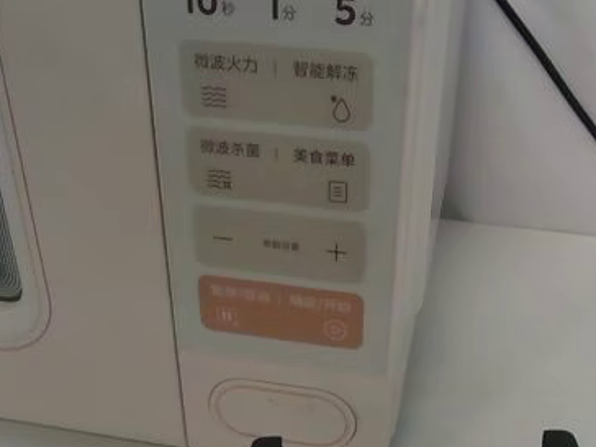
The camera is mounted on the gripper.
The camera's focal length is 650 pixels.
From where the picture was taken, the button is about 0.241 m away.
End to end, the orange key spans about 0.057 m.
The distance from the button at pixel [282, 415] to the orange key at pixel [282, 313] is 0.046 m.
